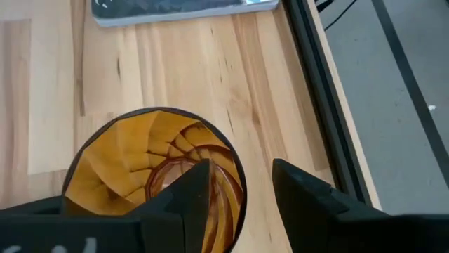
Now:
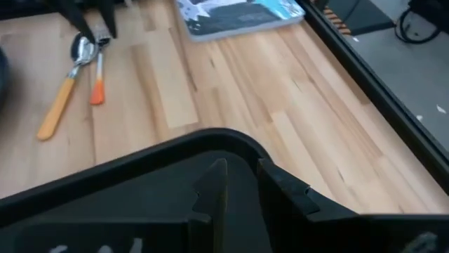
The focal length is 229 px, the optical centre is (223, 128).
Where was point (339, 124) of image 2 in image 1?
[271, 196]
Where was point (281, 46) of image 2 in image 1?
[231, 47]
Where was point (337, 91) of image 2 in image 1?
[288, 140]
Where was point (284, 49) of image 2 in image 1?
[233, 54]
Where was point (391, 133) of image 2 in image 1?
hidden
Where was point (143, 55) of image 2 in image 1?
[20, 41]
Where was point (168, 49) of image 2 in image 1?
[59, 34]
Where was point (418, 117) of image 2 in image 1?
[434, 104]
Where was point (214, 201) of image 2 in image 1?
on the gripper
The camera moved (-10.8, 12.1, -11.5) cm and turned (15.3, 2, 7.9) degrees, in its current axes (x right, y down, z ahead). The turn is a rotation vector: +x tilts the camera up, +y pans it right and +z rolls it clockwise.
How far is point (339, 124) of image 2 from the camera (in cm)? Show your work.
Match in image 1: (271, 196)
Lens distortion: small
With the camera's turn undone = (271, 196) rotated by (-15.3, -2, -7.9) degrees = (282, 261)
Shift in y = 261 - 124 = 137 px
Pixels from centre = 261 - 128 = 133 px
Depth = (focal length · move down - pixels from centre · move ahead) / shift = (229 · 12.1 - 133 · (-11.5)) / 137 = (2770.9 - (-1529.5)) / 137 = 4300.4 / 137 = 31.4 cm
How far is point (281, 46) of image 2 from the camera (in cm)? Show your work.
Match in image 1: (231, 47)
Lens distortion: small
With the camera's turn undone = (231, 47) rotated by (-15.3, -2, -7.9) degrees = (216, 111)
Shift in x = 216 - 281 = -65 px
Pixels from centre = 216 - 223 = -7 px
Depth = (focal length · move right - pixels from centre · move ahead) / shift = (229 · (-10.8) - (-7) · (-11.5)) / (-65) = (-2473.2 - 80.5) / (-65) = -2553.7 / (-65) = 39.3 cm
